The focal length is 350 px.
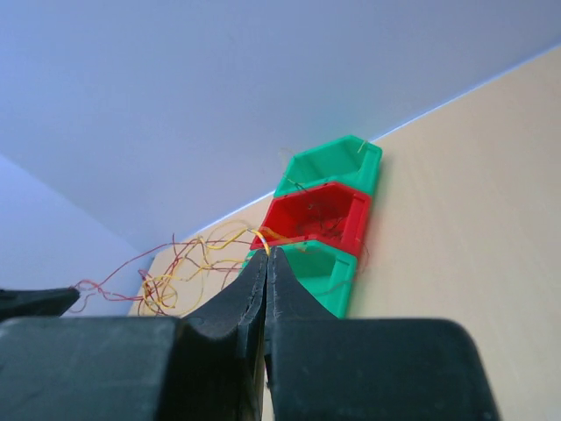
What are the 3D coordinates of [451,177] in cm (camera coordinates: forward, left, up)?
(52.2, -25.7, 5.4)

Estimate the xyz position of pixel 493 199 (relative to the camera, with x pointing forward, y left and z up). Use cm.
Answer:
(45.2, -27.8, 1.8)

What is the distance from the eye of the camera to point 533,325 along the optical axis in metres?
0.33

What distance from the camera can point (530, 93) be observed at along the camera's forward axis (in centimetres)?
53.5

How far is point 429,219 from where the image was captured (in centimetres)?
49.6

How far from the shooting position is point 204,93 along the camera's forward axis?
0.70 metres

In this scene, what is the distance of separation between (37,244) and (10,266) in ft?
0.25

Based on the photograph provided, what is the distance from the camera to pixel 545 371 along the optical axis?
302mm

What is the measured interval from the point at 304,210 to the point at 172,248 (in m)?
0.53

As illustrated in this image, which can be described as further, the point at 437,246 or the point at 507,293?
the point at 437,246

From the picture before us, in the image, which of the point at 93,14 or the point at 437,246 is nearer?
the point at 437,246

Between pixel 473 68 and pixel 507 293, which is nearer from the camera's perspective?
pixel 507 293

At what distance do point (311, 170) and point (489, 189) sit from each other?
13.19 inches

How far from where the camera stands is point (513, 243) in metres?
0.40

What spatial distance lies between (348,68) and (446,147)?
22.7 cm

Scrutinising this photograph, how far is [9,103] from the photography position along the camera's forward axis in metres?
0.75

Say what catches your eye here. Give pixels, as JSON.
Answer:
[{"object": "yellow cable", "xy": [261, 237]}]

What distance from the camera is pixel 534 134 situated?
0.48 metres
